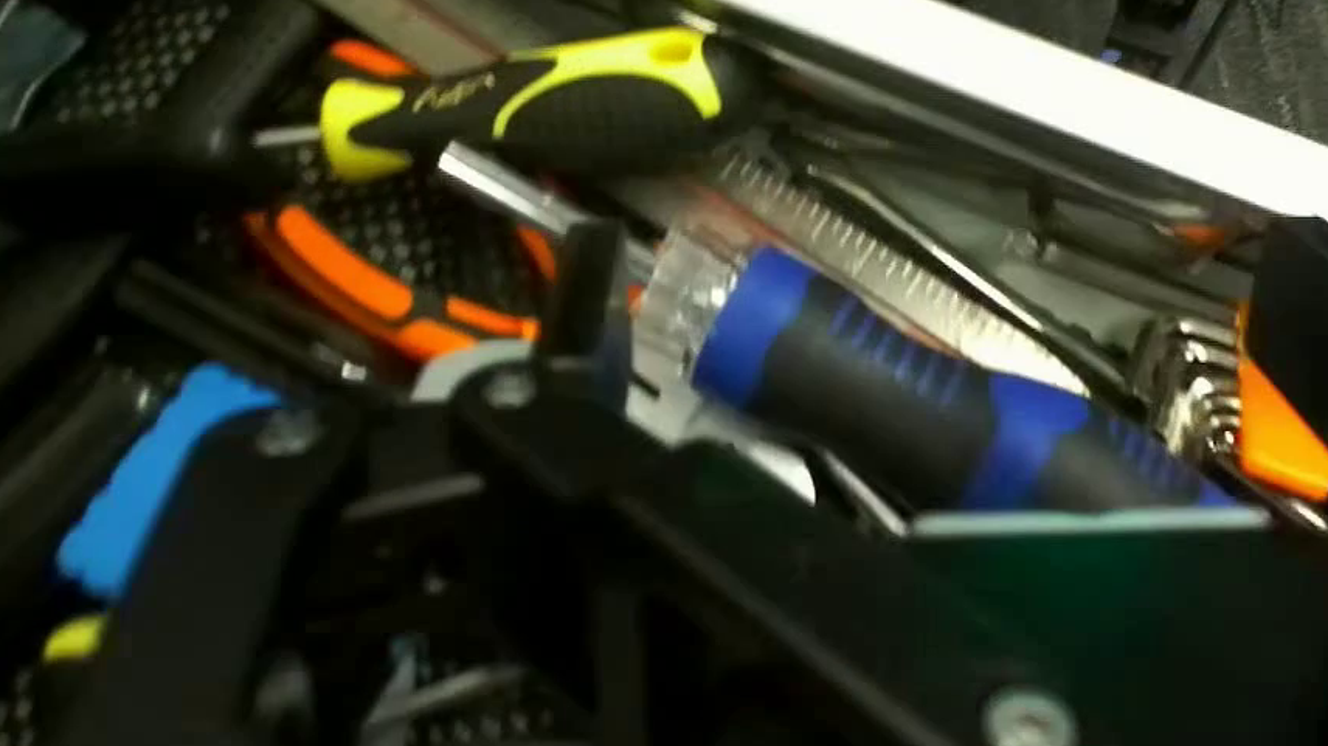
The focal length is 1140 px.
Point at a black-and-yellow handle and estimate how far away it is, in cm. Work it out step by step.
Pixel: (598, 101)
Opposite edges: (333, 155), (756, 82)
Size in pixels = √((756 − 333)² + (155 − 82)²) = 429 px
Actual size ≈ 11.2 cm
Distance from the camera = focal length × actual size / size in pixels = 1140 × 11.2 / 429 = 29.8 cm
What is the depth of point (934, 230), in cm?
30.5
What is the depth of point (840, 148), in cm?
31.5
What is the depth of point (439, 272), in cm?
29.9
